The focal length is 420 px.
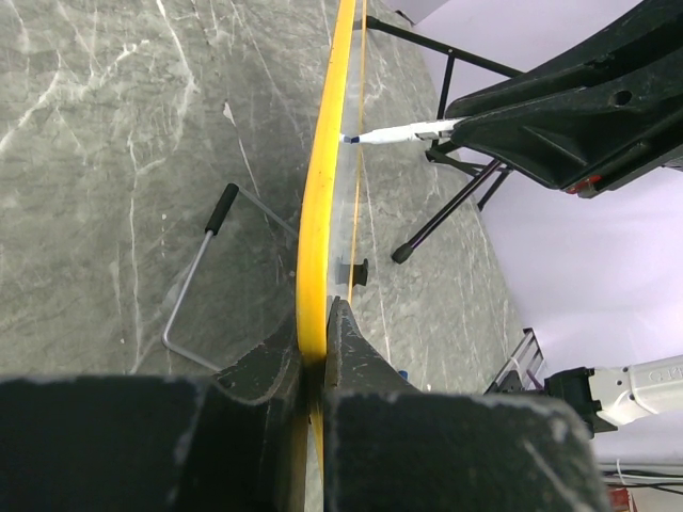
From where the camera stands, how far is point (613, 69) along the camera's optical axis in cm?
21.4

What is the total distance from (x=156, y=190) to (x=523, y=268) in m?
0.773

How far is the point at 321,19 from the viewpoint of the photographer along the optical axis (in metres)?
0.584

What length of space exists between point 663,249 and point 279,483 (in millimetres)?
893

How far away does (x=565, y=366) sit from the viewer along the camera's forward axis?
2.844 feet

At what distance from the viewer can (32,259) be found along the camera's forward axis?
0.770 feet

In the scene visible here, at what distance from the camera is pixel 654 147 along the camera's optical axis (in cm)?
21.9

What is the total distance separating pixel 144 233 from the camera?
0.290 m

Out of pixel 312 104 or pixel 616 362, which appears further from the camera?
pixel 616 362

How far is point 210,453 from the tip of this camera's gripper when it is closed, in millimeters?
116

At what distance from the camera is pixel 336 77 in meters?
0.124

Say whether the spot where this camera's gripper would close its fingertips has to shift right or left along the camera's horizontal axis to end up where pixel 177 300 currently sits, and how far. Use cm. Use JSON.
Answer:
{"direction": "left", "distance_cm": 10.9}

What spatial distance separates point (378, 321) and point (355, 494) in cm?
44.9

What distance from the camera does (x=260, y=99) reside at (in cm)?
42.9

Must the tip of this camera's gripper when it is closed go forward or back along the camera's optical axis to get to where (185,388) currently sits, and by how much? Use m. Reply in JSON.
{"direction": "back", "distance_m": 0.115}

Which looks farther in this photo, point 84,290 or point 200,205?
point 200,205

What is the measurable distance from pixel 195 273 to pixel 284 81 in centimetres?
26.7

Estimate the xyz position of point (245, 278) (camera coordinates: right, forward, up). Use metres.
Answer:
(-0.078, 0.348, -0.017)

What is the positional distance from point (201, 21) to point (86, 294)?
0.288 metres

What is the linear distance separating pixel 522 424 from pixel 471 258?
75.2cm

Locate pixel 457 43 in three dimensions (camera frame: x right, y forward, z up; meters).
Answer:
(0.248, 0.877, 0.456)

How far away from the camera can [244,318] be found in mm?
335

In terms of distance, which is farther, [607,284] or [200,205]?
[607,284]

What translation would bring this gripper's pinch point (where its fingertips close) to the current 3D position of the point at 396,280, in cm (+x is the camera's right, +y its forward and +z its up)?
(7.7, 38.1, -0.9)

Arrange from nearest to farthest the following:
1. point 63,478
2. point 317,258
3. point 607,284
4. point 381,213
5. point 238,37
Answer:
point 63,478, point 317,258, point 238,37, point 381,213, point 607,284

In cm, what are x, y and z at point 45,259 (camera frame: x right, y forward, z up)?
(-17.1, 24.0, -0.1)

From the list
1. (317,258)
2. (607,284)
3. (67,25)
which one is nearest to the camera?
(317,258)
